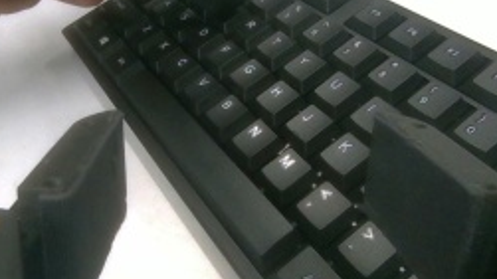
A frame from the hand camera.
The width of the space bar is 1.7cm.
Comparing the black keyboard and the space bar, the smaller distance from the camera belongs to the space bar.
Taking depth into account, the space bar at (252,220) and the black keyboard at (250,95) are 5.7cm apart.
